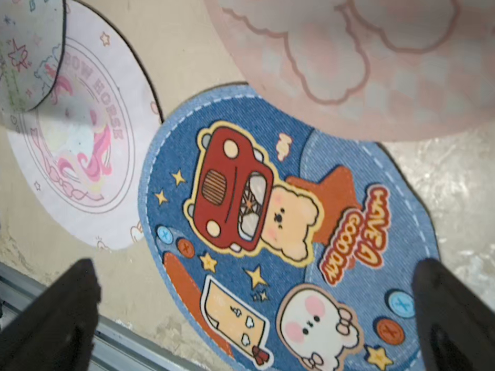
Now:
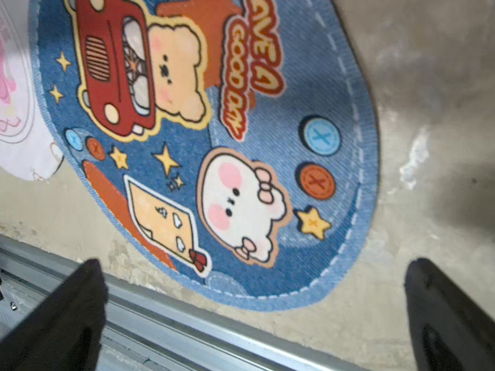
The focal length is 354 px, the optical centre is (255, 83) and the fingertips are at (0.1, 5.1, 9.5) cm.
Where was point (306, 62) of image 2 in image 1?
[403, 256]
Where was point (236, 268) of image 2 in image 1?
out of view
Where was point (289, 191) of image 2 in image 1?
[364, 331]
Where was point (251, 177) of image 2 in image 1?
[334, 313]
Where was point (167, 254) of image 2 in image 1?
[229, 344]
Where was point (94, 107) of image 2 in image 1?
[197, 218]
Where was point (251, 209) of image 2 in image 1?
[327, 334]
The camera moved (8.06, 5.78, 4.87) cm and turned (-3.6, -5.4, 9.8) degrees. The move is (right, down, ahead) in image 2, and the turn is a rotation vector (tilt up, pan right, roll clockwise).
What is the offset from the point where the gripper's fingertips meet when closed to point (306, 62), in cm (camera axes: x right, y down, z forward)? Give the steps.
Match in image 1: (403, 256)
Lens distortion: small
With the camera's turn undone = (403, 256) rotated by (3.6, 5.4, -9.8) degrees = (466, 206)
Parallax in x = 466 − 306 = 160 px
Pixels from centre = 466 − 255 = 211 px
Depth = (focal length × move right − pixels from centre × move ahead) ÷ parallax = (354 × 8.06 − 211 × 4.87) ÷ 160 = (2853.24 − 1027.57) ÷ 160 = 1825.67 ÷ 160 = 11.4 cm
Right of the camera = (x − centre x) × depth ÷ focal length = (306 − 255) × 11.4 ÷ 354 = 1.6 cm
Down from the camera = (y − centre y) × depth ÷ focal length = (62 − 83) × 11.4 ÷ 354 = -0.7 cm
From the fingertips = (right, down, depth) − fingertips = (1.6, -0.7, 11.4) − (0.1, 5.1, 9.5) = (1.5, -5.8, 1.9) cm
If I closed now, would that point be between the fingertips? no
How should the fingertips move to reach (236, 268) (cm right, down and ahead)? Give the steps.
Match in image 1: out of view, so can't triangulate
Depth ≈ 16.8 cm
Right of the camera ≈ -0.9 cm
Down from the camera ≈ 8.2 cm
From the fingertips = (right, down, depth) − fingertips = (-0.9, 8.2, 16.8) − (0.1, 5.1, 9.5) = (-1.0, 3.1, 7.3) cm
If I closed now, would that point be between the fingertips? no
